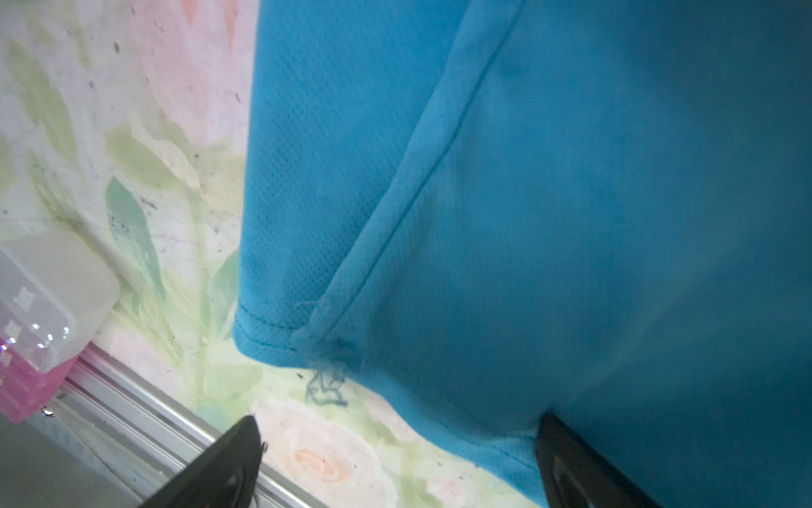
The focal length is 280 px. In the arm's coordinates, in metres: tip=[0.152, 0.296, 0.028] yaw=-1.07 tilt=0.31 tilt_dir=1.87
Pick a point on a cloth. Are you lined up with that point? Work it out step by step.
Cloth: pixel (570, 175)
Where the gripper would land: (399, 418)
Error right in the image ≈ 0.040 m
Error up in the image ≈ 0.076 m
Image right, in the arm's axes = (cos(yaw), sin(yaw)) = (cos(-1.07), sin(-1.07)) = (0.480, -0.877)
Image up, in the arm's axes = (-sin(yaw), cos(yaw)) = (0.877, 0.480)
Move = error right × image right + error up × image up = 0.040 × (0.480, -0.877) + 0.076 × (0.877, 0.480) = (0.086, 0.001) m
Target = tip + move = (0.152, 0.296) + (0.086, 0.001) = (0.238, 0.297) m
Distance to move = √(0.086² + 0.001²) = 0.086 m
Lined up (within 0.02 m)? 0.086 ≥ 0.02, so no
